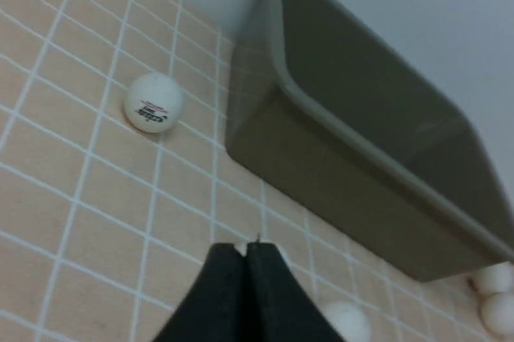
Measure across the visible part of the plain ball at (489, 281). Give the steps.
True size ≈ 3.9 cm
Endpoints: (475, 285), (513, 275)
Size in pixels = √((513 − 475)² + (285 − 275)²) = 39 px
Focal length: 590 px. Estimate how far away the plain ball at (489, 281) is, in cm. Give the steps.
Distance = focal length × true size ÷ size in pixels = 590 × 3.9 ÷ 39 = 59.0 cm
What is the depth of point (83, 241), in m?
0.306
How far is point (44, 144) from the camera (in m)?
0.330
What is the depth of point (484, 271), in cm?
59.7
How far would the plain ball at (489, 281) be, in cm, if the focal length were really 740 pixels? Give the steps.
Distance = focal length × true size ÷ size in pixels = 740 × 3.9 ÷ 39 = 74.0 cm
